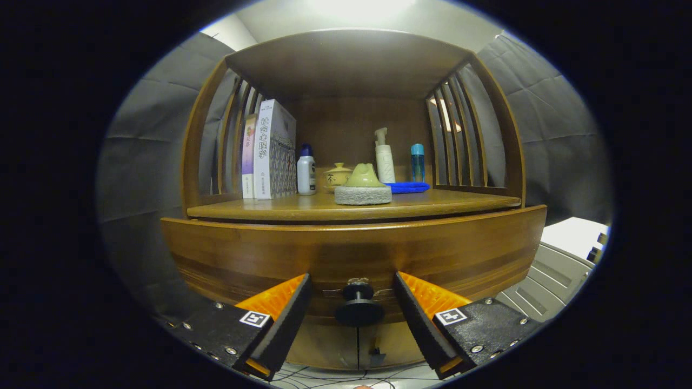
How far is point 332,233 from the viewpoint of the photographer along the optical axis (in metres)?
0.147

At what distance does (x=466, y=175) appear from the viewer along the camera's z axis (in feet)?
1.115

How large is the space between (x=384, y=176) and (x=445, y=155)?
0.626 feet

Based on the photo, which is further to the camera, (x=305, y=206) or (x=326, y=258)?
(x=305, y=206)

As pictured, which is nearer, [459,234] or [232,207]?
[459,234]

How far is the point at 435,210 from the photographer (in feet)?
0.577

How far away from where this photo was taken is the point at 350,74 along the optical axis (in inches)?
13.71

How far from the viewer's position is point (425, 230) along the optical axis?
14.7 centimetres

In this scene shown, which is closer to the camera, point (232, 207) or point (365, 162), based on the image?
point (232, 207)

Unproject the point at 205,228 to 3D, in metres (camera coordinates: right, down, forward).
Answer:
(-0.162, 0.034, 0.146)

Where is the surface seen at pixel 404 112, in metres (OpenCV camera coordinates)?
(0.178, -0.339, 0.495)

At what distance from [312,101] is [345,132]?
0.175 m

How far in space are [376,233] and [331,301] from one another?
0.310 feet

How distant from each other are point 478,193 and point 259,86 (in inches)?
24.80

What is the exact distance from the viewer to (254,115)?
334 millimetres

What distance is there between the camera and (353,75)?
13.96 inches

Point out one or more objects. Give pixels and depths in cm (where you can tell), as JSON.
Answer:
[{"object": "blue cloth", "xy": [408, 187], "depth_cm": 36.6}, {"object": "blue cap", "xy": [307, 151], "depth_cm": 38.9}, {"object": "blue bottle", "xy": [417, 160], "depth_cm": 42.3}, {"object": "countertop stand upright books", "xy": [267, 151], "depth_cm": 30.5}, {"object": "round dark knob", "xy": [358, 304]}, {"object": "pump bottle", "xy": [385, 156], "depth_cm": 43.3}]

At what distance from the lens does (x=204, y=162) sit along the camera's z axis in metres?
0.226
